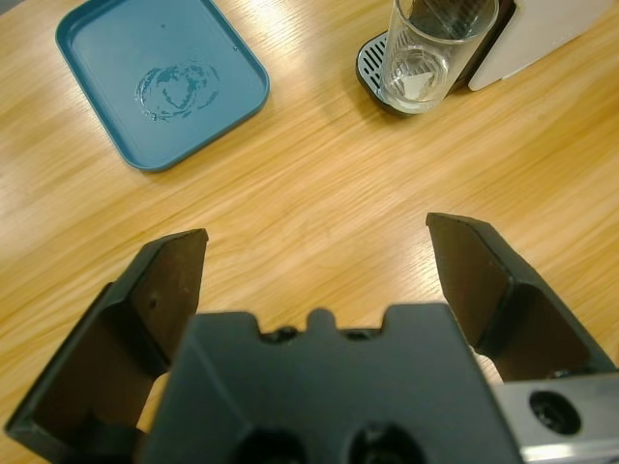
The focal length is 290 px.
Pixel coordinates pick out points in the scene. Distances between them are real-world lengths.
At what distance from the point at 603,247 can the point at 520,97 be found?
0.173 meters

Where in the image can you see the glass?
(431, 54)

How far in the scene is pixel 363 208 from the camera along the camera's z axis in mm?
284

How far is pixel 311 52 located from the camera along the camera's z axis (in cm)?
31.3

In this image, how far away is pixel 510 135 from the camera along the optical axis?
293mm

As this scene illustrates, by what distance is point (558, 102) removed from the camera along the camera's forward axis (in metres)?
0.297

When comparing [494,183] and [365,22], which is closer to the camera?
[494,183]

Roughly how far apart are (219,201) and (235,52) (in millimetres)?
169

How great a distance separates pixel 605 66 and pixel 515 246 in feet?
0.797

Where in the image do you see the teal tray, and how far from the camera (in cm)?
(160, 78), 31.0 cm

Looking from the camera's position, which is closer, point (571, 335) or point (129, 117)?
point (571, 335)

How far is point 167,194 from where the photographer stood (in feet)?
0.955

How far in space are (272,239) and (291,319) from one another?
0.079m

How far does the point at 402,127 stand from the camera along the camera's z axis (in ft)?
0.970

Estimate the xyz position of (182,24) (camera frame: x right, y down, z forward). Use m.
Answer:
(-0.151, -0.254, 0.319)

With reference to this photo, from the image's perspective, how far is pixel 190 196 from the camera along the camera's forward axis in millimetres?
290

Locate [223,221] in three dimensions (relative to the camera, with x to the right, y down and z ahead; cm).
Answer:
(-9.2, -2.9, 28.5)

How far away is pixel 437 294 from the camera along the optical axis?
10.61 inches

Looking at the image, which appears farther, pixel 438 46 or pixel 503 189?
pixel 503 189
